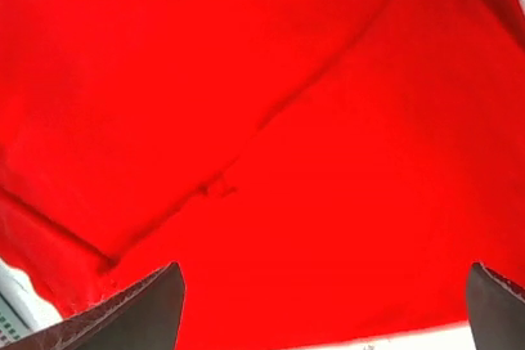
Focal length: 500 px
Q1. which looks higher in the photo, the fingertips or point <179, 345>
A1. the fingertips

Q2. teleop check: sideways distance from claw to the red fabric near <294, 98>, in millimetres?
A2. 15 mm left

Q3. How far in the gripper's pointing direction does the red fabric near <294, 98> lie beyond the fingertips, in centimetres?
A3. 12 cm

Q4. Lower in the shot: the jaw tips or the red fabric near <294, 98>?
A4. the jaw tips

